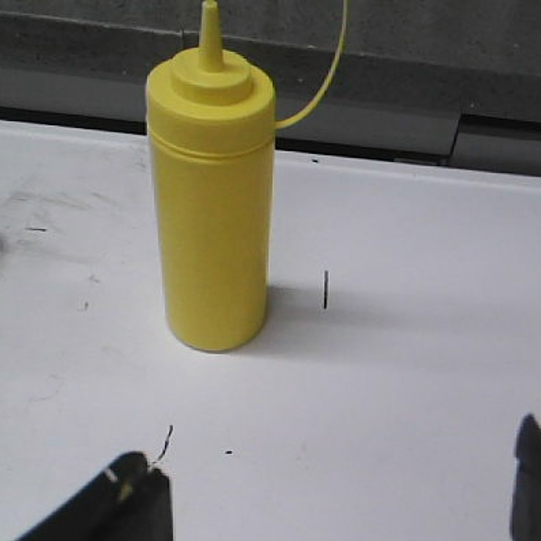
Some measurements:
Prompt: Is the fingertip distance to the bottle @ (211, 128) shorter than 10 centimeters?
Response: No

